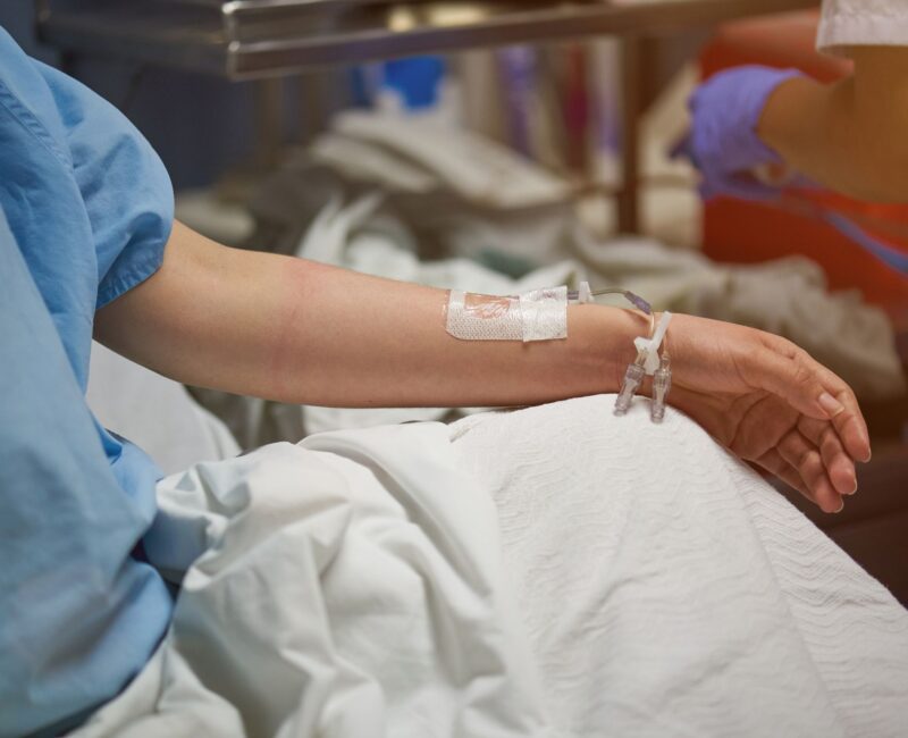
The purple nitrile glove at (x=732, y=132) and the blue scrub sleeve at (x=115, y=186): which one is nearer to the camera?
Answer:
The blue scrub sleeve.
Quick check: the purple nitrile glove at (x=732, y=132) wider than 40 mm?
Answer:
Yes.
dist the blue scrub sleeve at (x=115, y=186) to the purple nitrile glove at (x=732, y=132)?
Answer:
0.690 m.
